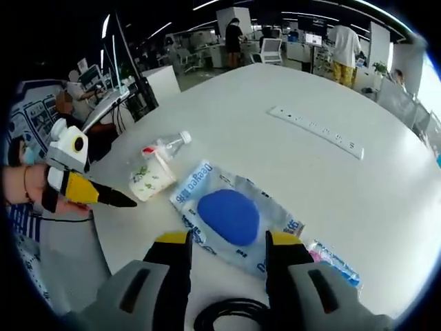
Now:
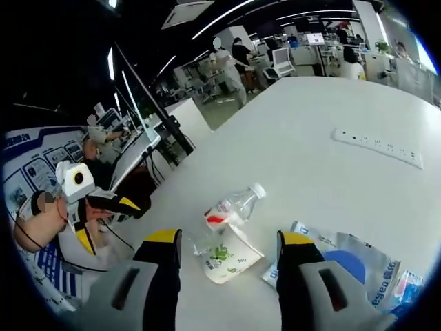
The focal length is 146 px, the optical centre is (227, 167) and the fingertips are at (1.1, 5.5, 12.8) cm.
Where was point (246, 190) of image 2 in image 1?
[177, 135]
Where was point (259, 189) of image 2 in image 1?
[186, 136]
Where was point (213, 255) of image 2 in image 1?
[138, 172]
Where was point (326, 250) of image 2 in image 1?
[223, 187]
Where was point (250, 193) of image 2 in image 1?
[179, 136]
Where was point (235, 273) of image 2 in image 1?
[150, 189]
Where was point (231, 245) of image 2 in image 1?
[151, 166]
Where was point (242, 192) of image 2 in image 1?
[174, 136]
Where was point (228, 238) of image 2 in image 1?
[151, 161]
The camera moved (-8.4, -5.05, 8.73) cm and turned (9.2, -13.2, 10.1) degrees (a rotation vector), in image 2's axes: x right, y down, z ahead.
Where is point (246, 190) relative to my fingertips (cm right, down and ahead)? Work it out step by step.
Same point in image 1: (177, 135)
Lens distortion: too large to triangulate
Estimated depth ≈ 26.1 cm
Right of the camera = (x - centre x) * depth / focal length = (246 - 227) * 26.1 / 146 = 3.4 cm
Down from the camera = (y - centre y) * depth / focal length = (190 - 167) * 26.1 / 146 = 4.1 cm
From the fingertips = (right, down, depth) - fingertips = (3.4, 4.1, 26.1) - (1.1, 5.5, 12.8) = (2.3, -1.4, 13.3) cm
Between the fingers? no
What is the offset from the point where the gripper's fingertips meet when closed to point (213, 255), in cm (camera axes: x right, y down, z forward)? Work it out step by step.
Same point in image 1: (138, 172)
Lens distortion: too large to triangulate
Estimated depth ≈ 18.0 cm
Right of the camera ≈ -2.0 cm
Down from the camera ≈ 12.5 cm
From the fingertips = (right, down, depth) - fingertips = (-2.0, 12.5, 18.0) - (1.1, 5.5, 12.8) = (-3.1, 7.0, 5.2) cm
Between the fingers? no
